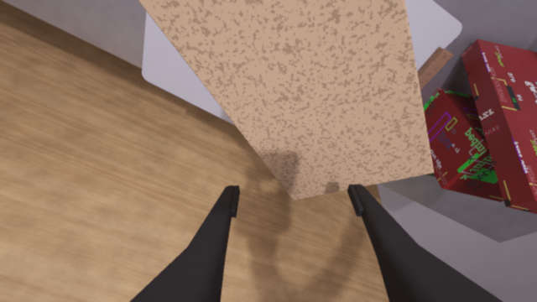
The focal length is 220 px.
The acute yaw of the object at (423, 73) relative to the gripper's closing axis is 69 degrees.
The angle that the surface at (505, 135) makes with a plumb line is 0 degrees.
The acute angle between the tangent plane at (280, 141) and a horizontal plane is 0 degrees.
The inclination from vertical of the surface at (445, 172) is 0 degrees.
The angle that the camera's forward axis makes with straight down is 44 degrees.
